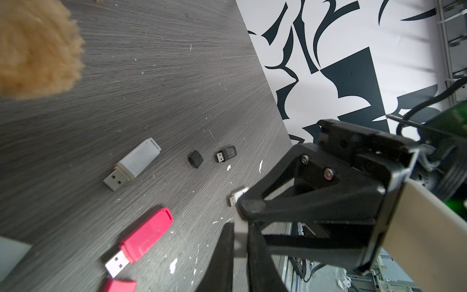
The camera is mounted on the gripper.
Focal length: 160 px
Q1. If two balls were rolled at equal speed straight from the camera, one to the pink usb drive at pixel 141,239 and one to the small black usb drive at pixel 227,153, which object would be hit later, the pink usb drive at pixel 141,239 or the small black usb drive at pixel 227,153?
(A) the pink usb drive
(B) the small black usb drive
A1. (B)

Q2. Sliding the pink usb drive at pixel 141,239 straight sideways out of the frame, which way is the shorter trip, right or left?
(A) right
(B) left
A2. (B)

Q3. If a lamp at the camera lit two equally pale objects, which would get less light, the small black usb drive at pixel 227,153 or the pink usb drive at pixel 141,239?
(A) the small black usb drive
(B) the pink usb drive
A3. (A)

Q4. If the robot collected items in top-down order as shown in the photo, which of the small black usb drive at pixel 227,153 or the pink usb drive at pixel 141,239 would be collected earlier?
(A) the small black usb drive
(B) the pink usb drive
A4. (A)

Q5. Which side should I shove the pink usb drive at pixel 141,239 from, left or right, so it slides out of the frame across the more distant side edge?
(A) right
(B) left
A5. (B)

